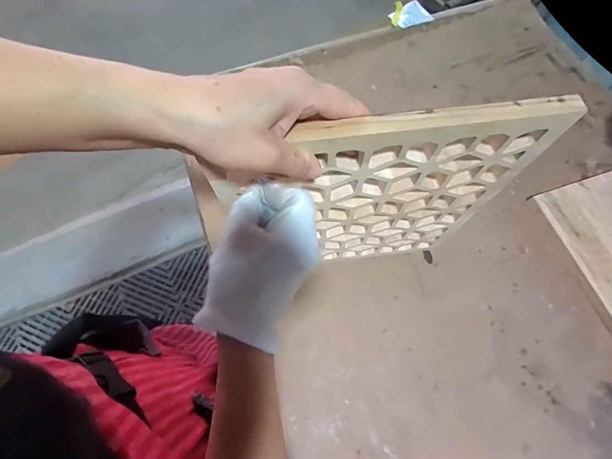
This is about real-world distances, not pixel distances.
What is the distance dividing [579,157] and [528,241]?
8.15 inches

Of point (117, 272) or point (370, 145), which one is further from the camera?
point (117, 272)

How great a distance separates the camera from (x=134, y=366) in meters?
0.350

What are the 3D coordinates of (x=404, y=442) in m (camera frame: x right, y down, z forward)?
(0.130, 0.281, 0.422)

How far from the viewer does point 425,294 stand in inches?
19.23

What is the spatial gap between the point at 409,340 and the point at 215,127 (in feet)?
1.363

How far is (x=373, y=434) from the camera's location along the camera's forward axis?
423mm

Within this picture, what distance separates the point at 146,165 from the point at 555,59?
5.305ft

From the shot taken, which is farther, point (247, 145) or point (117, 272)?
point (117, 272)

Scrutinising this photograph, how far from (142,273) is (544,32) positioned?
153.0 cm

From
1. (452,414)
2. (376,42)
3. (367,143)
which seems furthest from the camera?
(376,42)

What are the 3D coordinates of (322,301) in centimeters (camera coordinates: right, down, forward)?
(2.4, 10.8, 48.2)

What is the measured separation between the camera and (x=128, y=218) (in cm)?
142.6

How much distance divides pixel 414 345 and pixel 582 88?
0.609 metres

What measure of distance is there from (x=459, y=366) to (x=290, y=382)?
23.9cm

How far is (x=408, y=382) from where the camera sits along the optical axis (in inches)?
17.43

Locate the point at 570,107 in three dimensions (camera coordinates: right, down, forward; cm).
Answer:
(19.0, -8.8, 22.9)

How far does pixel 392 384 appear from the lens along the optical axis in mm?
439

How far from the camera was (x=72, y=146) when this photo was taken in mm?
197

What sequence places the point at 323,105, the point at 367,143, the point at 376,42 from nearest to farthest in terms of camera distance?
the point at 323,105, the point at 367,143, the point at 376,42

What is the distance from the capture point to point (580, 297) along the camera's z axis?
0.478 m

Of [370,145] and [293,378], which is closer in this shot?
[370,145]

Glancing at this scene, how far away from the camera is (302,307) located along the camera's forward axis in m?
0.483
